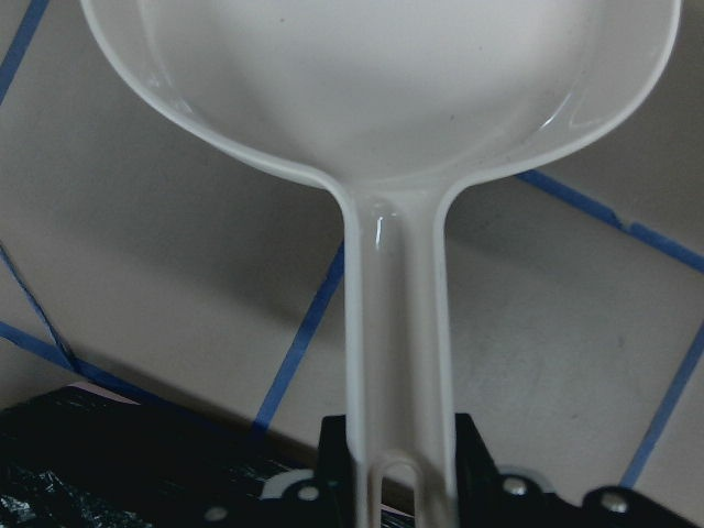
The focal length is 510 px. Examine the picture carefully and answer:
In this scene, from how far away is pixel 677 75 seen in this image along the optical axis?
1.073ft

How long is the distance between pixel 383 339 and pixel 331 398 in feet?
0.63

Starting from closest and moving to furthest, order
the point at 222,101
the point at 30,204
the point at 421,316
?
the point at 421,316 → the point at 222,101 → the point at 30,204

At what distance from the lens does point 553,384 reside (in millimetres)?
335

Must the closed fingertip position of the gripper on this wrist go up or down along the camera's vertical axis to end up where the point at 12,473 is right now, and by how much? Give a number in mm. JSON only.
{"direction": "down", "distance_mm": 30}

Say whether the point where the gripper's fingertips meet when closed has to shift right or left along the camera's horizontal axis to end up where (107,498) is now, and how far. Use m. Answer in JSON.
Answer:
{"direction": "left", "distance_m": 0.121}

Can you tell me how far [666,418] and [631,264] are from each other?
0.349 ft

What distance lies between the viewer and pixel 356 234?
0.15m

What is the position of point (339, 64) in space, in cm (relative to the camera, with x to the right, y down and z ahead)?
(-0.7, -8.5, 21.5)

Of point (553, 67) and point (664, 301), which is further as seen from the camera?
point (664, 301)

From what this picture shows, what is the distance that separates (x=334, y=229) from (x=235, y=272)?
0.07 meters

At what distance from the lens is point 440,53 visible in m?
0.22

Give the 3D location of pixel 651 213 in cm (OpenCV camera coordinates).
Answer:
(19.3, -3.4, 33.1)

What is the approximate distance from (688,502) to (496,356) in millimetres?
166

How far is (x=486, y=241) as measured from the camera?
1.077ft

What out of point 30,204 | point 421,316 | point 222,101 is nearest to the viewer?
point 421,316

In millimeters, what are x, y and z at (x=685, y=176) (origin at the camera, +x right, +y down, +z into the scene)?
(215, -58, 331)

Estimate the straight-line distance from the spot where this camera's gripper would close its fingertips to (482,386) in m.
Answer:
0.19

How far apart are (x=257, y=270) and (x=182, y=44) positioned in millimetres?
151

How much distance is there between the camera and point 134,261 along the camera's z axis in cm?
32.1

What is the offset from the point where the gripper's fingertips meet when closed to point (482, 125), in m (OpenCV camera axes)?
(0.042, -0.117, 0.057)

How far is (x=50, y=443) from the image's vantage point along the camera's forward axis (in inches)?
9.40

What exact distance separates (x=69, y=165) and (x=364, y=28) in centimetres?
21.2

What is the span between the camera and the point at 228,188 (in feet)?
1.05

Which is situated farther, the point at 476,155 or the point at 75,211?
the point at 75,211

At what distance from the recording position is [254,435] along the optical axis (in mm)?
330

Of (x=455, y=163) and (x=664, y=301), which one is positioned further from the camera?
(x=664, y=301)
